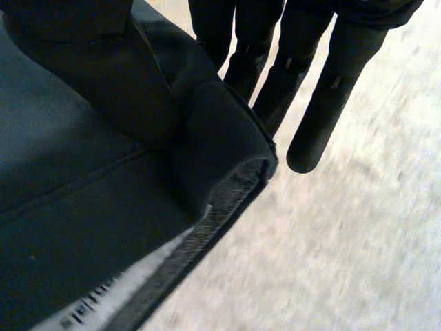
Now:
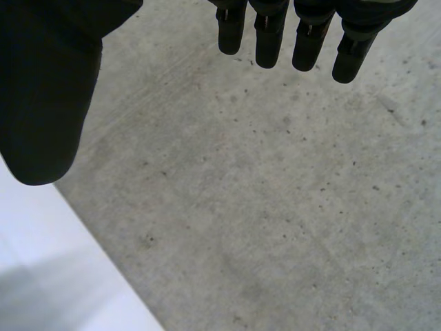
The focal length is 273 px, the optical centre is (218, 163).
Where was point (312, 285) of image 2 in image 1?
out of view
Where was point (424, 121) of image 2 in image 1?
[399, 174]
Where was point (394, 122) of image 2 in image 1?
[371, 180]
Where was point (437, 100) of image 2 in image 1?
[408, 152]
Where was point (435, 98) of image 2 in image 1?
[406, 151]
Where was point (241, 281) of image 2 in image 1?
out of view
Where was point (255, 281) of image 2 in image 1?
out of view
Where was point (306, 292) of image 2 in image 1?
out of view
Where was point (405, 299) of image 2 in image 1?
out of view
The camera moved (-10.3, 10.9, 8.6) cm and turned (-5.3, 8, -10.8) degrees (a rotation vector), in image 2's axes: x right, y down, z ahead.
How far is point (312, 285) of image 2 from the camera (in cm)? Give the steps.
Match in image 1: out of view, so can't triangulate
Depth by eye ≈ 46.9 cm
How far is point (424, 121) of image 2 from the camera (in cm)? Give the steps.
Match in image 1: (399, 174)
Lens distortion: small
Without the rotation = (399, 174) rotated by (5.3, -8, 10.8) degrees = (346, 177)
Parallax in x = 346 − 424 = -78 px
Pixels from centre = 346 − 218 = 128 px
Depth = (focal length × move right − pixels from centre × move ahead) ÷ parallax = (273 × (-10.3) − 128 × 8.6) ÷ (-78) = (-2811.9 − 1100.8) ÷ (-78) = -3912.7 ÷ (-78) = 50.2 cm
